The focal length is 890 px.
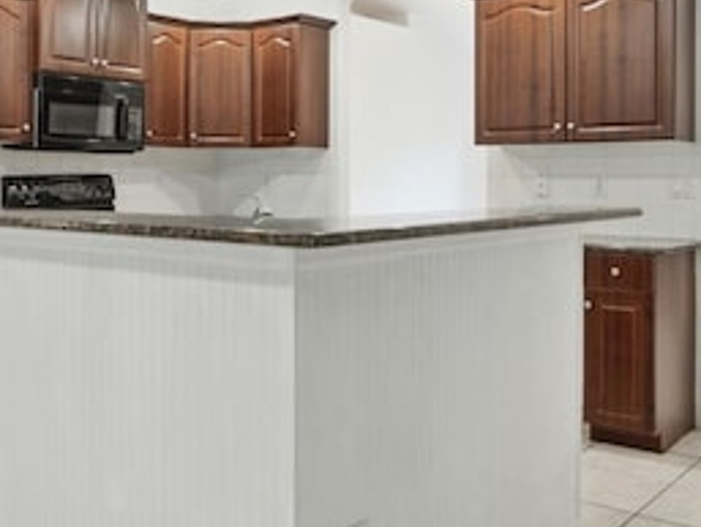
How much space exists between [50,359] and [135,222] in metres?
0.56

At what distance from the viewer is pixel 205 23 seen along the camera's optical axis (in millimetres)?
5901

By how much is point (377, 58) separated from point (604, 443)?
4.39 m

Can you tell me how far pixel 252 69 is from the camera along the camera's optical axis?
589cm

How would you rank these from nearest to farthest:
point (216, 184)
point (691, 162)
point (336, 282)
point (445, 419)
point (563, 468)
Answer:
point (336, 282)
point (445, 419)
point (563, 468)
point (691, 162)
point (216, 184)

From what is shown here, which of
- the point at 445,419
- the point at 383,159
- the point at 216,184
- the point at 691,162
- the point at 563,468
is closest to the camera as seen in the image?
the point at 445,419

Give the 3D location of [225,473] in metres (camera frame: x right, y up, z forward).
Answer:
(-0.28, -0.46, 1.97)

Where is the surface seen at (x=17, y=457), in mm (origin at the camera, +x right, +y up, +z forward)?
(-938, -541, 2446)

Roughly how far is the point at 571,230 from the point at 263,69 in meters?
3.38

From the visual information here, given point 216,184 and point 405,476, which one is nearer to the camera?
point 405,476

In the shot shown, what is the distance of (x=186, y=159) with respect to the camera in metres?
6.31

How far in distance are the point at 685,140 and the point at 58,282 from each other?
3295 millimetres

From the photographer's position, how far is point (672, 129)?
433cm

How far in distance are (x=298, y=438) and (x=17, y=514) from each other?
1100 mm

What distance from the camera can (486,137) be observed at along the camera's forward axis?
4847 millimetres

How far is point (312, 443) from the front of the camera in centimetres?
188

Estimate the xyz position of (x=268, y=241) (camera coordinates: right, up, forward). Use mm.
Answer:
(-162, 44, 1703)

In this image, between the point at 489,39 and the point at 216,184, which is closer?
the point at 489,39

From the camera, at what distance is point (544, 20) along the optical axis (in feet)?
15.2

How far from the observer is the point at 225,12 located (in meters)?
6.36

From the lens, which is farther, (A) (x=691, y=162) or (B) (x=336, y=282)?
(A) (x=691, y=162)

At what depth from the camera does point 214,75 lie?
5902mm

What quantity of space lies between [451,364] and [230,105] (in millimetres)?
3938
